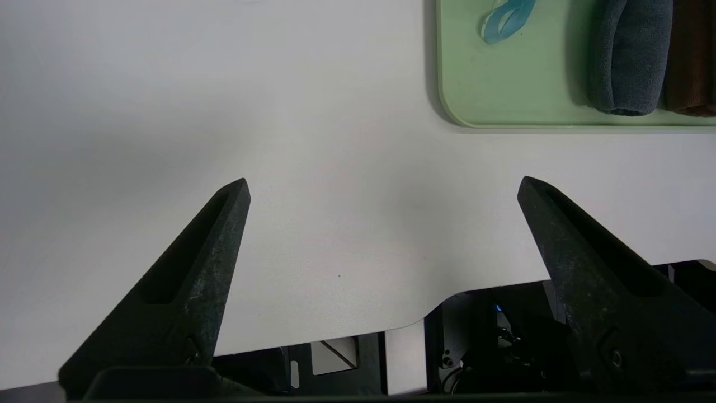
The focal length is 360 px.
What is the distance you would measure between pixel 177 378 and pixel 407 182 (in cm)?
25.9

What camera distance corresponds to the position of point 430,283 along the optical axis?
0.313 metres

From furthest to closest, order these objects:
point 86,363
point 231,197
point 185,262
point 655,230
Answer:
point 655,230 > point 231,197 > point 185,262 > point 86,363

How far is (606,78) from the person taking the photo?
12.20 inches

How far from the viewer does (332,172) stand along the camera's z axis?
0.287m

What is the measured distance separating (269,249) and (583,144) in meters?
0.308

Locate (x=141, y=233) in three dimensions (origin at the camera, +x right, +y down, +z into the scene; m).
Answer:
(-0.152, 0.024, 0.256)

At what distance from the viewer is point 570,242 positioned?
9.4 cm

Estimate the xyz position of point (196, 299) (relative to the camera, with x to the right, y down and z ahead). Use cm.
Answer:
(-3.5, 2.3, 8.0)

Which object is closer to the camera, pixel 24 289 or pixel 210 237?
pixel 210 237

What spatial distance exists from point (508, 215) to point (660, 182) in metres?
0.187

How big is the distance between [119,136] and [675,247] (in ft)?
1.747

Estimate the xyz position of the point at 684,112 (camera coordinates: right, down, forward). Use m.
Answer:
(0.333, -0.087, 0.360)

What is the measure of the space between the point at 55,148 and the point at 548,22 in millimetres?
410

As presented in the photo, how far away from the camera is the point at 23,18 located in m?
0.233

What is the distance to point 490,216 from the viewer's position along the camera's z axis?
325 millimetres

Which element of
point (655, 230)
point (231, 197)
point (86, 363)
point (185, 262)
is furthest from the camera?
point (655, 230)

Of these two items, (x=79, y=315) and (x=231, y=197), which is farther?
(x=79, y=315)

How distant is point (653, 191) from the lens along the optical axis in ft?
1.215

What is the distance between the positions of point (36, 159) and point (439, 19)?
12.32 inches

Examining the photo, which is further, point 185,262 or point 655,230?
point 655,230

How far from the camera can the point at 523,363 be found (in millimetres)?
430

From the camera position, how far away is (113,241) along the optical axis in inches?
9.90
